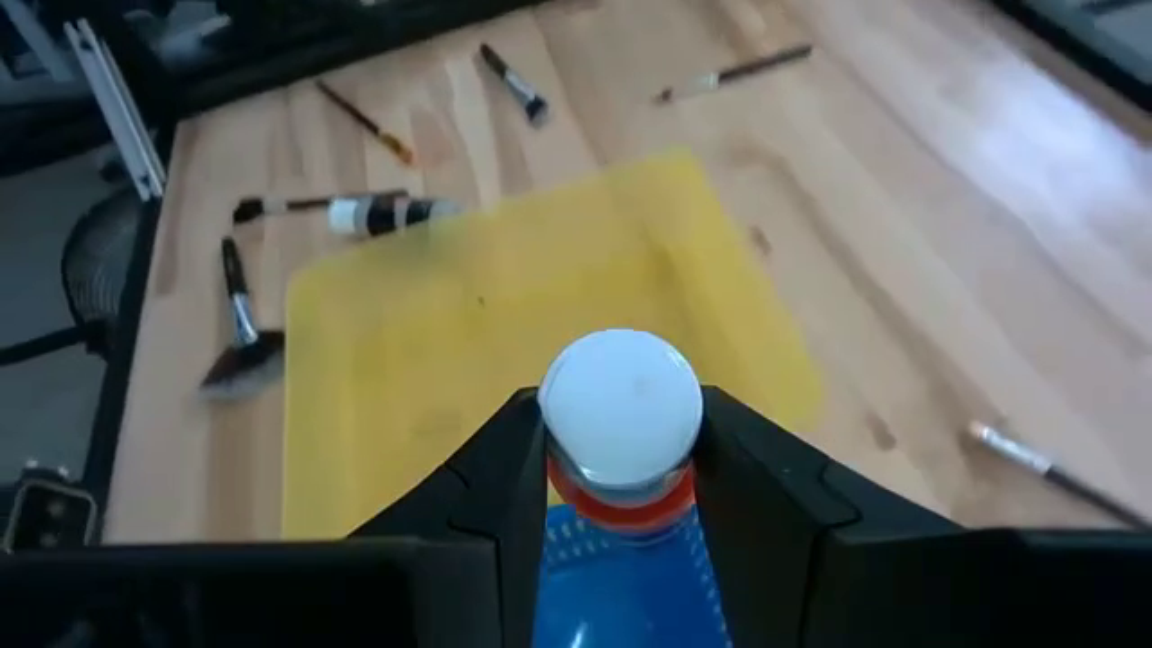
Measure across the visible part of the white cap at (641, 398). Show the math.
Physical span ≈ 2.6 cm
Opposite edges: (554, 442), (693, 373)
Apparent span = sqrt((693 - 554)^2 + (442 - 373)^2) = 155 px
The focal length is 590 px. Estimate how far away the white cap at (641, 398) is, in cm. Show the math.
Distance from the camera = focal length * physical span / apparent span = 590 * 2.6 / 155 = 9.9 cm
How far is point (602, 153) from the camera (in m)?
0.46
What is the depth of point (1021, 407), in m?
0.30
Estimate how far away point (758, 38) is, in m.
0.51
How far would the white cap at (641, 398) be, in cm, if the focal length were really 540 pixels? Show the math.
Distance from the camera = focal length * physical span / apparent span = 540 * 2.6 / 155 = 9.1 cm
